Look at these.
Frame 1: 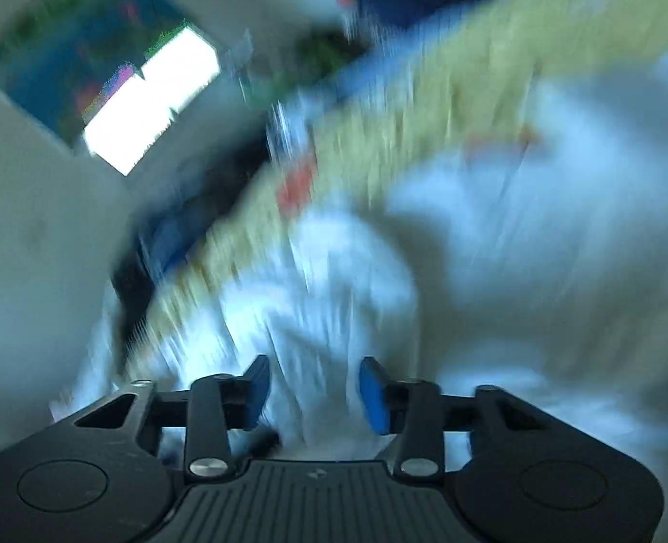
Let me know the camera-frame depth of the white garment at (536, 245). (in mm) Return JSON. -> {"result_mm": 145}
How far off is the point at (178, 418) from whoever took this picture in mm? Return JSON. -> {"result_mm": 81}
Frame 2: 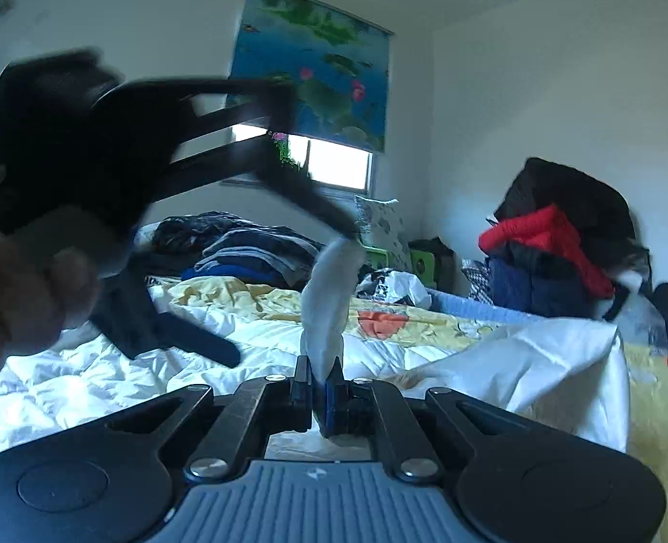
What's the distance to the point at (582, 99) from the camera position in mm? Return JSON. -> {"result_mm": 1617}
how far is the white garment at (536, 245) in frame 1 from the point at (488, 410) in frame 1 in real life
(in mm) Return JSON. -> {"result_mm": 99}
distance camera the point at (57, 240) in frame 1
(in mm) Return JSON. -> {"result_mm": 1574}
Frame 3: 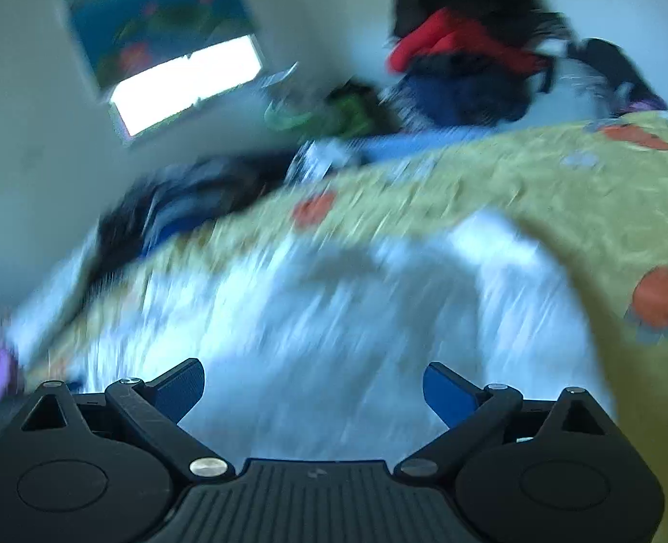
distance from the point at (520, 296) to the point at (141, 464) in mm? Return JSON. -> {"result_mm": 231}
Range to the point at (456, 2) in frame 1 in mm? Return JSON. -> {"result_mm": 932}
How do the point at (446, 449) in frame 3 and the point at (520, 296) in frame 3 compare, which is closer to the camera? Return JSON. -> {"result": "point at (446, 449) in frame 3"}
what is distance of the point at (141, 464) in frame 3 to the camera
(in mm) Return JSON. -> {"result_mm": 51}
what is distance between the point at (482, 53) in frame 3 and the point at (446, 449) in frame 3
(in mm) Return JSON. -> {"result_mm": 1539}
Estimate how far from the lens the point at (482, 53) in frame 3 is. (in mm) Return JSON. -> {"result_mm": 1158}
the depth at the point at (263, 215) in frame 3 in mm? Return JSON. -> {"result_mm": 687}
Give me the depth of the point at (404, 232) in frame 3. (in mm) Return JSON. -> {"result_mm": 417}
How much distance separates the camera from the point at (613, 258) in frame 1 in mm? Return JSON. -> {"result_mm": 109}
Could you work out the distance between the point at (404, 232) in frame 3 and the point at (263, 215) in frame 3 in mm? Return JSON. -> {"result_mm": 354}
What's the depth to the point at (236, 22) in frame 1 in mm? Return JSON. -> {"result_mm": 2029}
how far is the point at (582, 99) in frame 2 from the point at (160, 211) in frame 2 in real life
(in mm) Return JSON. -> {"result_mm": 2648}
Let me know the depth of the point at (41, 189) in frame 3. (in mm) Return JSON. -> {"result_mm": 1478}
